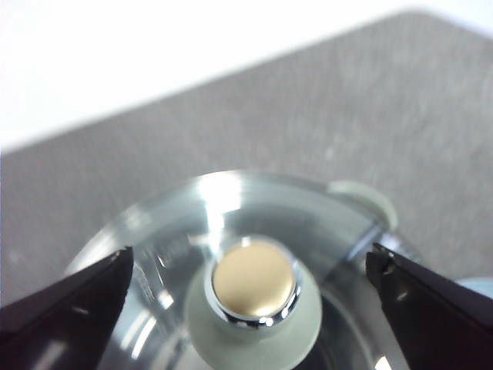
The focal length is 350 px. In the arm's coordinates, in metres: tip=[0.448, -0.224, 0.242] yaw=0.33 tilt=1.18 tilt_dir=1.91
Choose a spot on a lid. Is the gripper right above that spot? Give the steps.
Lid: at (189, 227)
Where the gripper would land: (254, 311)
Offset right in the picture: about -0.051 m
Offset up in the picture: about 0.096 m
Picture right, in the arm's axes = (cos(yaw), sin(yaw)) = (cos(0.33), sin(0.33)) = (0.946, 0.324)
Picture up, in the arm's axes = (-sin(yaw), cos(yaw)) = (-0.324, 0.946)
Move = offset right * picture right + offset up * picture up = -0.051 * (0.946, 0.324) + 0.096 * (-0.324, 0.946) = (-0.079, 0.074) m
Target = tip + move = (0.448, -0.224) + (-0.079, 0.074) = (0.369, -0.150) m
Length of the move = sqrt((-0.079)^2 + 0.074^2) = 0.108 m
Lined up (within 0.02 m)? 0.108 >= 0.02, so no
